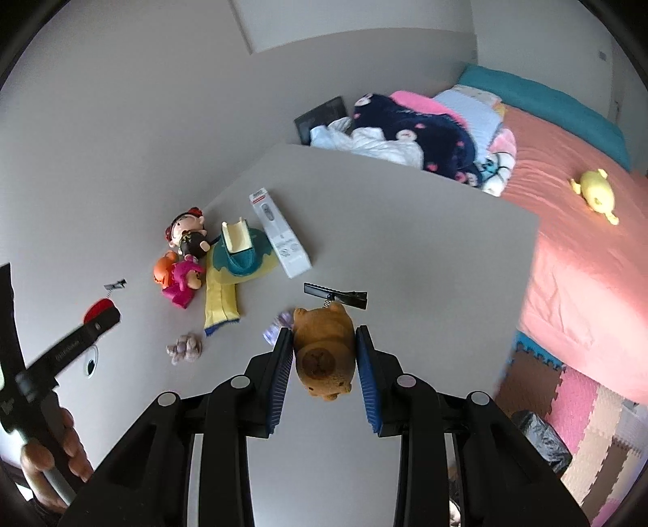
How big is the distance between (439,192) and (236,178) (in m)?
0.363

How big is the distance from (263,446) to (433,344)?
176 mm

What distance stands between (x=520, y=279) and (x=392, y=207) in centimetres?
18.0

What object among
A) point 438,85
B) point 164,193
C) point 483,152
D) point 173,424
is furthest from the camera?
point 438,85

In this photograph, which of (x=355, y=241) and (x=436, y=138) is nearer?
(x=355, y=241)

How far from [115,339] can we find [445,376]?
44.1 cm

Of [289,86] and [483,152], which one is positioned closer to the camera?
[289,86]

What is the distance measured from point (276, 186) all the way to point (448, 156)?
34.6 centimetres

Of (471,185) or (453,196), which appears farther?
(471,185)

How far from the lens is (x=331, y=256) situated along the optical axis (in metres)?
0.280

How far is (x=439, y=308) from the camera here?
21.5 centimetres

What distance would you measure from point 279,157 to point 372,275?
1.083 ft

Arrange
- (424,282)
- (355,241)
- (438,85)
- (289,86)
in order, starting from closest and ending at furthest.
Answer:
(424,282)
(355,241)
(289,86)
(438,85)

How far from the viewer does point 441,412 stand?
0.059 metres

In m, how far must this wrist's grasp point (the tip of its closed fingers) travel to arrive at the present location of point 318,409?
0.100

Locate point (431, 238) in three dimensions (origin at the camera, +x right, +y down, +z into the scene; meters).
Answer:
(0.123, -0.039, 0.262)

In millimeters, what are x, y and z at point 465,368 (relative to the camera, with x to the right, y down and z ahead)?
(123, 82, 179)

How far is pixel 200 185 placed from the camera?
0.394m

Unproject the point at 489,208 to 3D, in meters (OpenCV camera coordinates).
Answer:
(0.217, -0.084, 0.265)

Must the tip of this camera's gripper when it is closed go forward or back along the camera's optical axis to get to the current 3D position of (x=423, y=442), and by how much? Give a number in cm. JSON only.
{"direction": "back", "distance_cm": 8.0}

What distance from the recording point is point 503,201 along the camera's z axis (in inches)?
10.45

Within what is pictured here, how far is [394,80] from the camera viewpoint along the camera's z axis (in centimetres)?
64.1

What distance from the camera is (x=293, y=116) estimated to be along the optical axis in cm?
46.3

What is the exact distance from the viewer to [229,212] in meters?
0.383

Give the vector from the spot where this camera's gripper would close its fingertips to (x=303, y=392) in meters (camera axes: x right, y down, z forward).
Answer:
(-0.018, 0.068, 0.073)

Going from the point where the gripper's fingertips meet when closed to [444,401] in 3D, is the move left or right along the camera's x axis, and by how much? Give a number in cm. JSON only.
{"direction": "right", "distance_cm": 4.0}

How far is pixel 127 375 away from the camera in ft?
0.780
